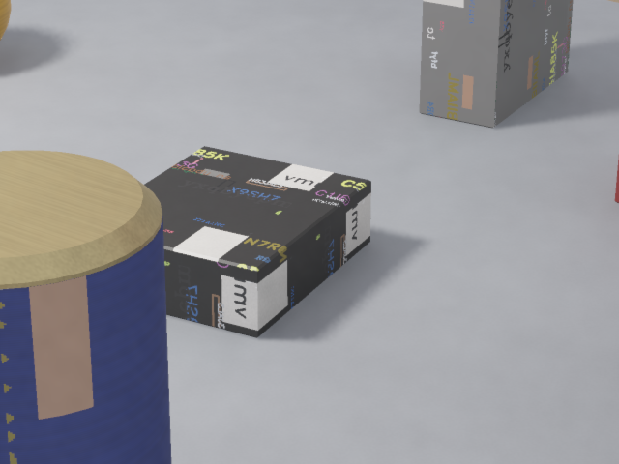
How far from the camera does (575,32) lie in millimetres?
867

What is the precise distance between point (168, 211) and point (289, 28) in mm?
294

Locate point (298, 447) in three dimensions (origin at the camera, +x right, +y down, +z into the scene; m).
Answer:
(-0.003, 0.064, 0.504)

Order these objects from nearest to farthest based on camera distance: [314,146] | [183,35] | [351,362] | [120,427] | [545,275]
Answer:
1. [120,427]
2. [351,362]
3. [545,275]
4. [314,146]
5. [183,35]

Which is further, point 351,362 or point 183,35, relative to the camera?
point 183,35

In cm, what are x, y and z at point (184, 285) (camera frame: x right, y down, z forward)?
(-4.2, 1.8, 57.1)

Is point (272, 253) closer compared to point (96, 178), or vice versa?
point (96, 178)

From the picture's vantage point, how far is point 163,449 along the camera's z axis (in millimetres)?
383

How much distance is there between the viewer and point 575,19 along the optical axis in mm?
886

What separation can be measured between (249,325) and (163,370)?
0.187 meters

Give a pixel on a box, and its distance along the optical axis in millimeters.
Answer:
(253,236), 577 millimeters

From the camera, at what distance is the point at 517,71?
2.468 feet

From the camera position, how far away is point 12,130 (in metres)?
0.738

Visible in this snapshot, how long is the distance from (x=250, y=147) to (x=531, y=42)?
0.455 feet

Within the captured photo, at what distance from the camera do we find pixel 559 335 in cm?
56.8

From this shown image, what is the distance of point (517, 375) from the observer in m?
0.544

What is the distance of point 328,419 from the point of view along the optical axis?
1.702 feet

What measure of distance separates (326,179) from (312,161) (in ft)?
0.278
